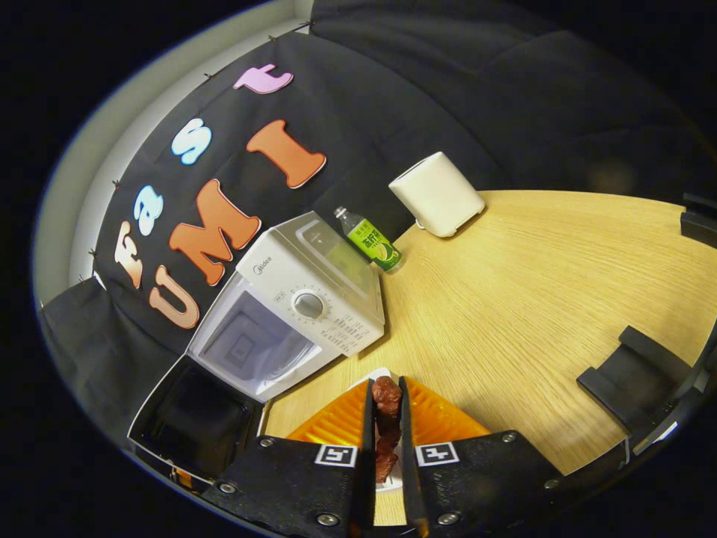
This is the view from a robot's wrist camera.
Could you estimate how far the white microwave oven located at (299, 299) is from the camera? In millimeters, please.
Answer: 315
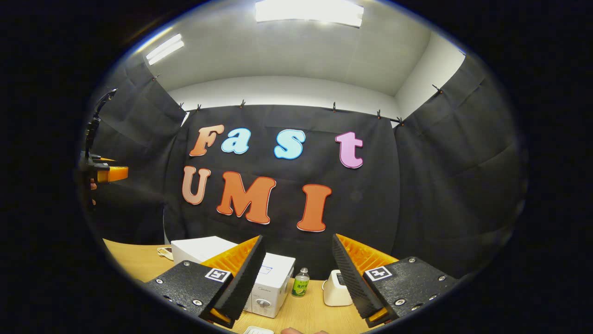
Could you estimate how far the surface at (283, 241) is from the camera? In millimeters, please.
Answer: 700
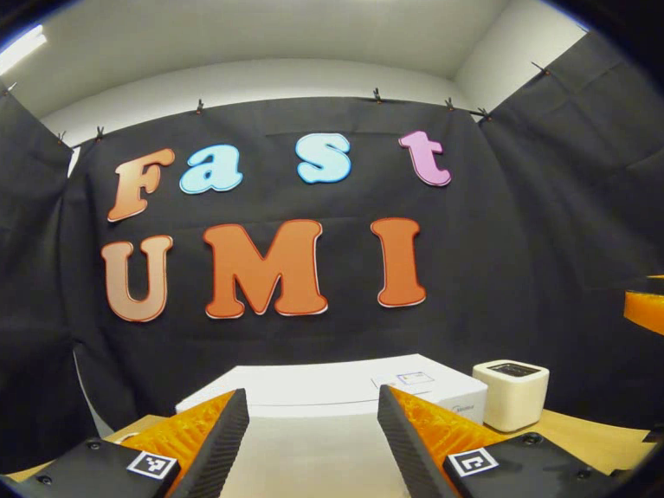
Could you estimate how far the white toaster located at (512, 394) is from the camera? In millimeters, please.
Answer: 414
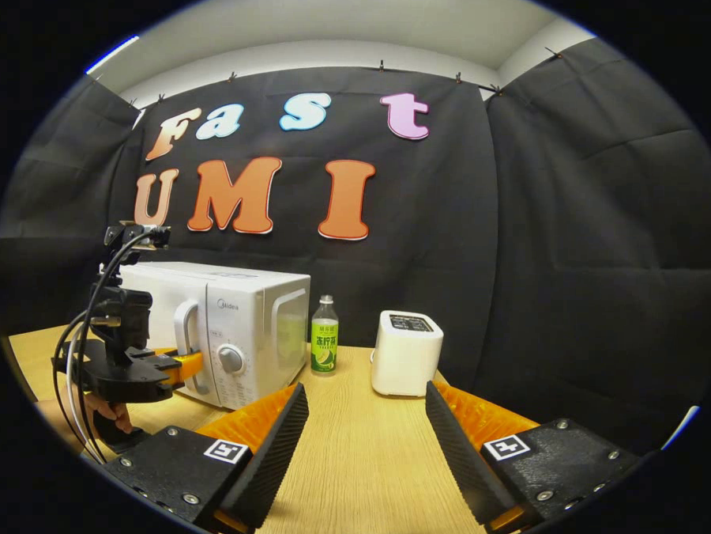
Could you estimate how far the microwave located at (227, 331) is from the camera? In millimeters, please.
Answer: 304
